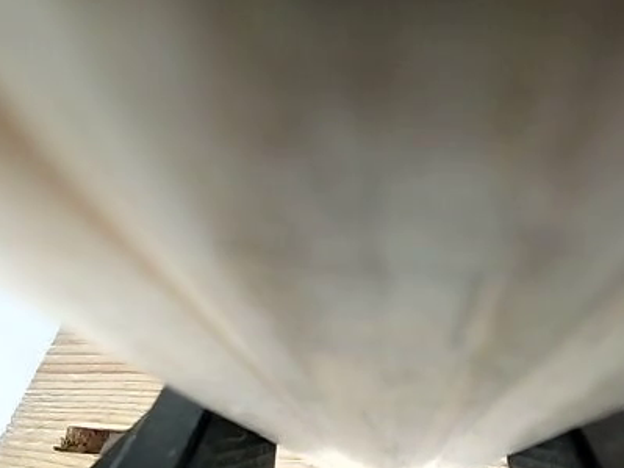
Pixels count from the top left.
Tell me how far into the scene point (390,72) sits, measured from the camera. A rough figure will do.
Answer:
Its depth is about 4 centimetres.
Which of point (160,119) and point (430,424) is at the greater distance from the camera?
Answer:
My answer is point (430,424).
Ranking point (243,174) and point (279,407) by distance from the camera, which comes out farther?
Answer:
point (279,407)
